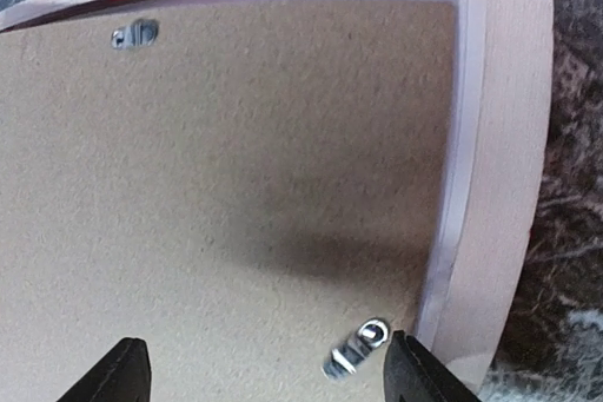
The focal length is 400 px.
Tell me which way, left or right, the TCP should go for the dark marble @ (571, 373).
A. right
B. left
A
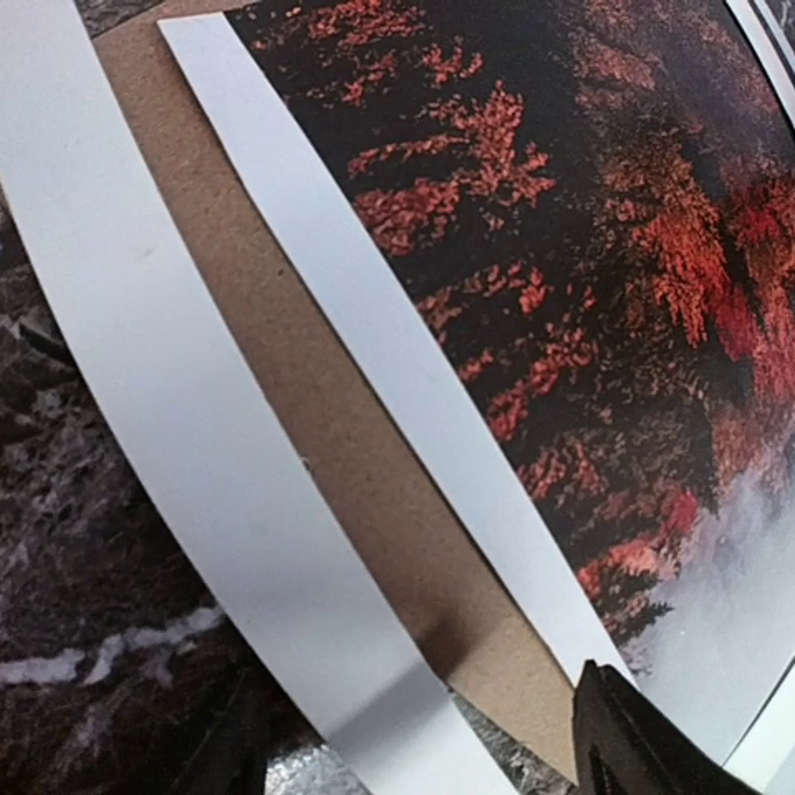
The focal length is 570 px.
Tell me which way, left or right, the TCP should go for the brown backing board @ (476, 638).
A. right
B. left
A
